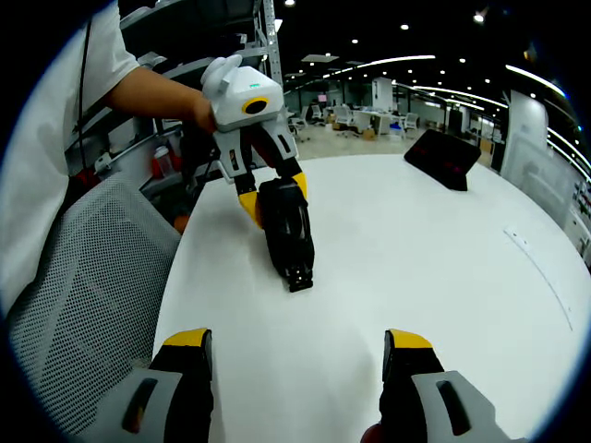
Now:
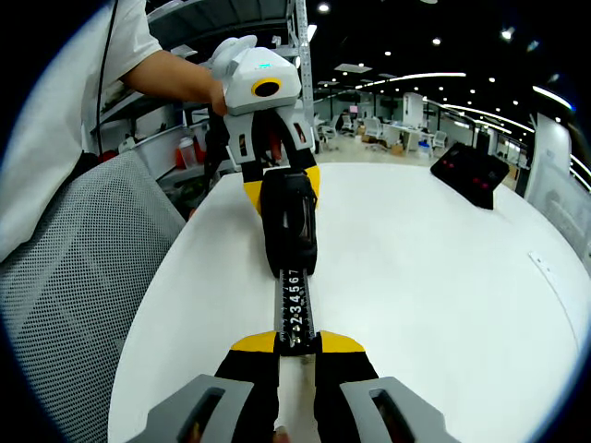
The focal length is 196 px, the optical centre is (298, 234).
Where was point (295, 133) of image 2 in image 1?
[280, 144]
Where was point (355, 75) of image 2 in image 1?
[322, 64]
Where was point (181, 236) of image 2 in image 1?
[181, 249]
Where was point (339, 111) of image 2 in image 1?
[308, 101]
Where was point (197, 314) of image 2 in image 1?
[218, 320]
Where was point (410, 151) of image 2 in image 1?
[382, 135]
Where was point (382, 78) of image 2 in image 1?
[350, 66]
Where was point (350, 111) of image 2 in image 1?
[319, 100]
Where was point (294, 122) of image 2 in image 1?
[278, 134]
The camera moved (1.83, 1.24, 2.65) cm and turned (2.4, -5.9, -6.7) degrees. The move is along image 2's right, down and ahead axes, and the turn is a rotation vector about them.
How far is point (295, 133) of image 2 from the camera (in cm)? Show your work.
Same point in image 1: (280, 144)
Lens distortion: too large to triangulate
Estimated depth ≈ 19.4 cm
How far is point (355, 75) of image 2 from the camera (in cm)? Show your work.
Same point in image 1: (322, 64)
Lens distortion: too large to triangulate
Estimated depth ≈ 419.8 cm
